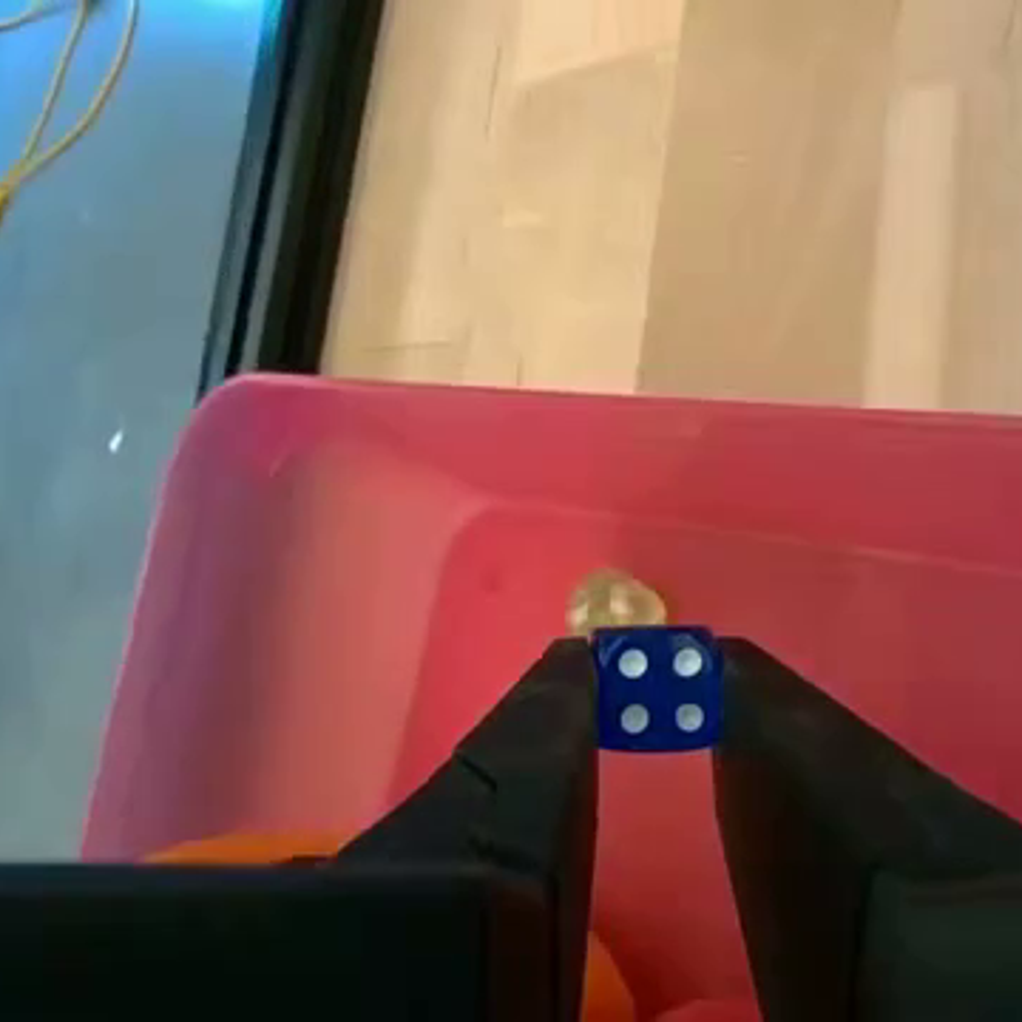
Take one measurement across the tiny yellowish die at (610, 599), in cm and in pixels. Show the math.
Real span: about 1.8 cm
Opposite edges: (567, 606), (657, 592)
Apparent span = sqrt((657 - 567)^2 + (606 - 592)^2) = 91 px
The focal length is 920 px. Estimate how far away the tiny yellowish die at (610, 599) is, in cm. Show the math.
Distance from the camera = focal length * real span / apparent span = 920 * 1.8 / 91 = 18.2 cm
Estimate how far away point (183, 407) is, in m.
1.729
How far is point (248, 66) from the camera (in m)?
1.812
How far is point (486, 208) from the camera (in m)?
0.240
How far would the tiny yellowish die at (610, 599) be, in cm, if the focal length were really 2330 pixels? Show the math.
Distance from the camera = focal length * real span / apparent span = 2330 * 1.8 / 91 = 46.1 cm
